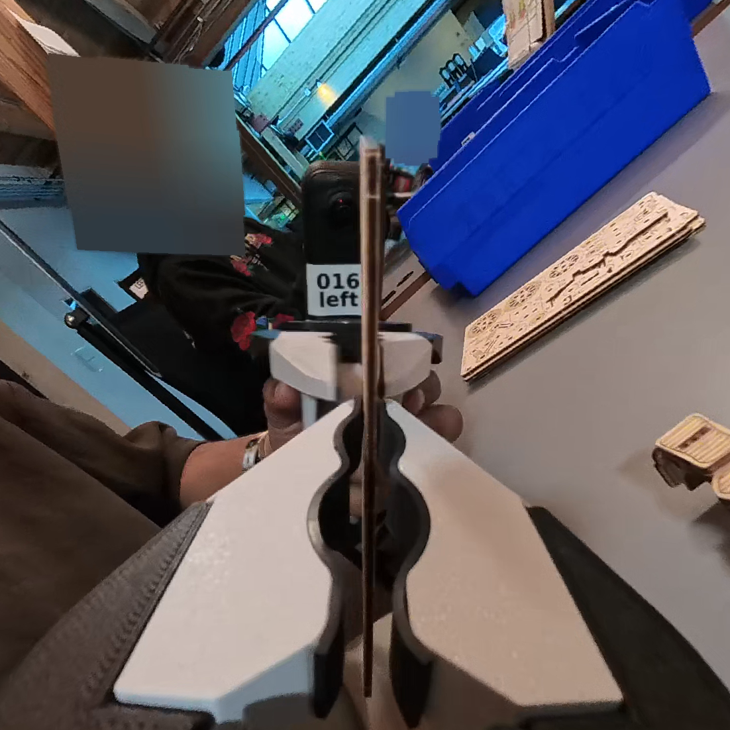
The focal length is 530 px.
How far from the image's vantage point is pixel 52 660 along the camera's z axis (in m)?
0.063

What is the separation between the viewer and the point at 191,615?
0.070 meters

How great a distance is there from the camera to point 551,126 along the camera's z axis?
0.511m

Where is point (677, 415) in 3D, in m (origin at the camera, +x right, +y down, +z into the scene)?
(0.133, 0.025, 0.224)

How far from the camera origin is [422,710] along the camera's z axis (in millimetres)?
69

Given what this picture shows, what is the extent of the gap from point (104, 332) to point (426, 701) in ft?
3.194

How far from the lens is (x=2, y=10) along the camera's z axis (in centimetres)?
175.9

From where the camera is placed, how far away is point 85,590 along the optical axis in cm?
28.6

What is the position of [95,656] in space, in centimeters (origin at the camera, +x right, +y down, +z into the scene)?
(-3.5, 3.8, 6.4)

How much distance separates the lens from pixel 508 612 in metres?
0.070

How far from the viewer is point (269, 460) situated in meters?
0.105

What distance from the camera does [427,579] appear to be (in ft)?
0.247

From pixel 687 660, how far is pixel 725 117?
50.3cm

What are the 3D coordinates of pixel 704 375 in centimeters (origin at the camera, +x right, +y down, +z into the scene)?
(14.7, 0.8, 23.1)

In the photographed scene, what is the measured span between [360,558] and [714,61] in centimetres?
61.4
